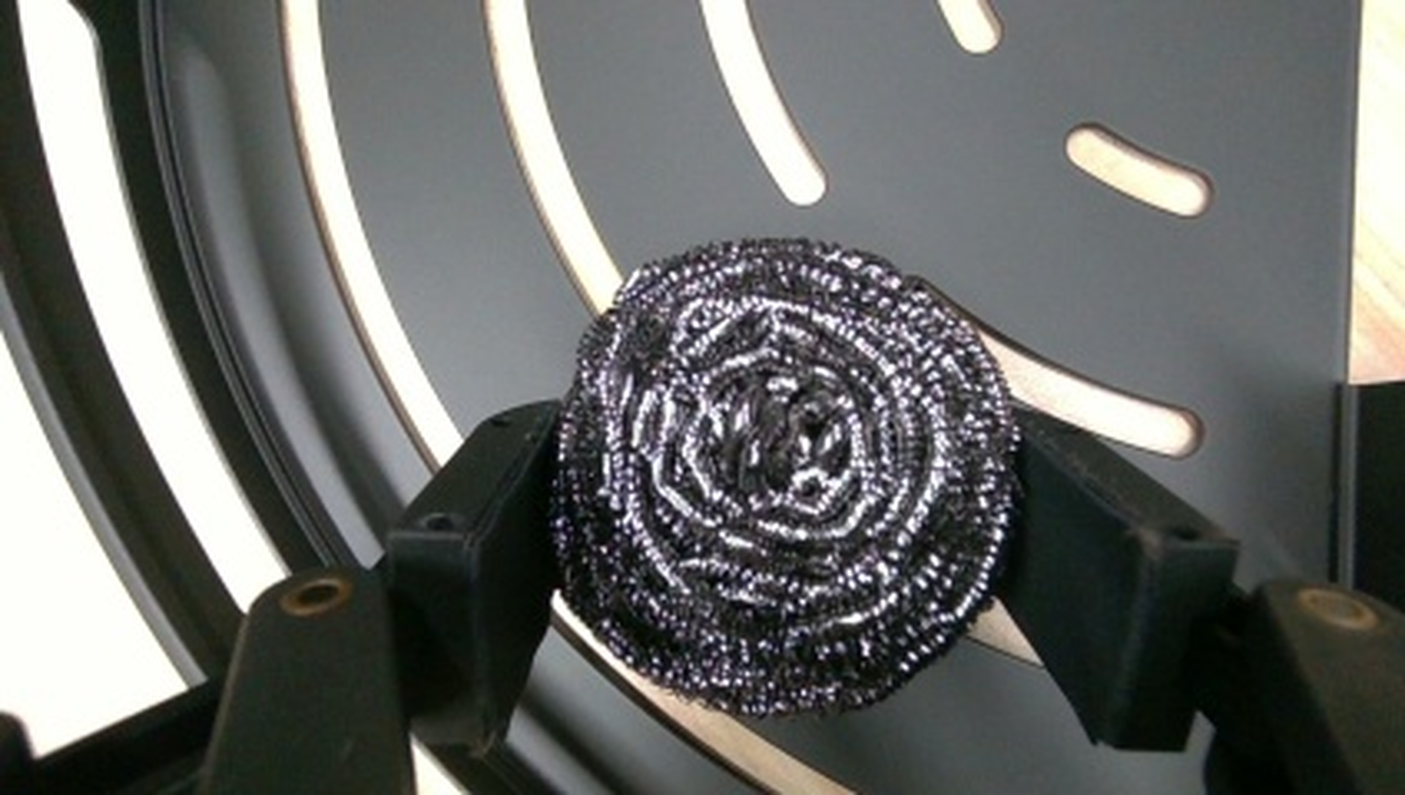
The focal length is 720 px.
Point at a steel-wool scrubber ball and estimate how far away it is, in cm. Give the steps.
Location: (793, 438)
Edges: (773, 715), (797, 238)
Size in the image = sqrt((797 - 773)^2 + (715 - 238)^2) = 478 px
Actual size ≈ 5.0 cm
Distance from the camera = focal length * actual size / size in the image = 720 * 5.0 / 478 = 7.5 cm
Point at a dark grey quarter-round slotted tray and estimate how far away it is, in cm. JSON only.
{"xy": [1187, 306], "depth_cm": 11.9}
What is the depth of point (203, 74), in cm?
13.7
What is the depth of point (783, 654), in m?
0.070
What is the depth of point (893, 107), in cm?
12.5
